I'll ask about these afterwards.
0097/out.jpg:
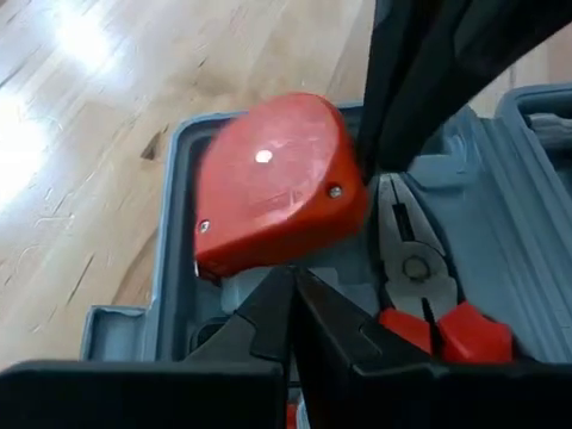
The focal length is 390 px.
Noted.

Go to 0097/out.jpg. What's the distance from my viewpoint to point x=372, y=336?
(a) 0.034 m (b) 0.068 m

b

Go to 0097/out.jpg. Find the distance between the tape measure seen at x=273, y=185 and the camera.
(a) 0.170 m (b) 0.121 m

b

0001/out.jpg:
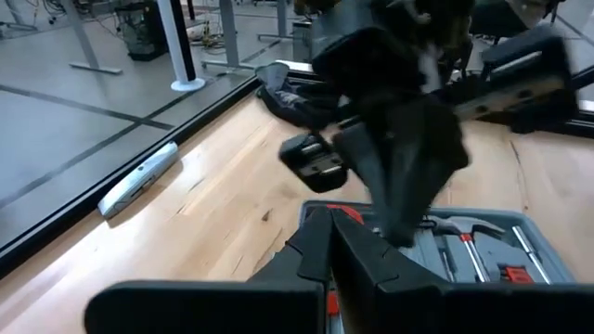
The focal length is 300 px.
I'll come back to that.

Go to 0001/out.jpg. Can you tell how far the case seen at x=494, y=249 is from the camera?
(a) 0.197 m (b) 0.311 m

b

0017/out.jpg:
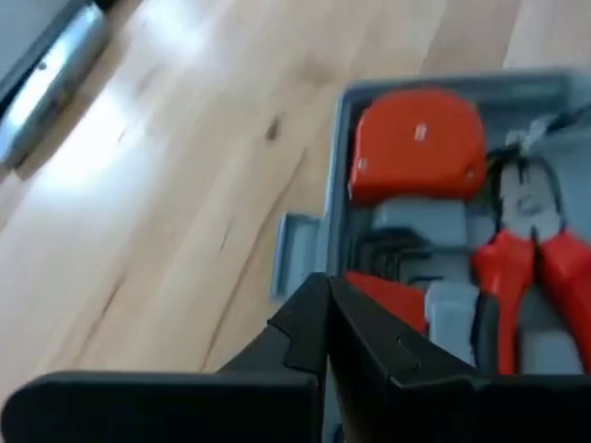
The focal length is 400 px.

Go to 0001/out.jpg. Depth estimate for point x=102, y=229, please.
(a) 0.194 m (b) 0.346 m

b

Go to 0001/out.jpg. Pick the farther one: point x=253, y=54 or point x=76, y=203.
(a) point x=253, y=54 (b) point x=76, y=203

a

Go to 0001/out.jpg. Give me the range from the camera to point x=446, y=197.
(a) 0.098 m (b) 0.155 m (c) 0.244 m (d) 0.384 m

d

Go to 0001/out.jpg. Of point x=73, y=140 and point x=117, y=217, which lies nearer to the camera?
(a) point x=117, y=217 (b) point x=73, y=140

a

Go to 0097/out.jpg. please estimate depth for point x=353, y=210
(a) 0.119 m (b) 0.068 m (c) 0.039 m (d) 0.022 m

a

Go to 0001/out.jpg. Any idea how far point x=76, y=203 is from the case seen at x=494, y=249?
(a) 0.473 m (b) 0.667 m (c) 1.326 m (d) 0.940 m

a

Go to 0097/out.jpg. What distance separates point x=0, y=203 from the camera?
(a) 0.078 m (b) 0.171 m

b

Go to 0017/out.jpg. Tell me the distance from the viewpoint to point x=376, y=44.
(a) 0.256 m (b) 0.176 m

a

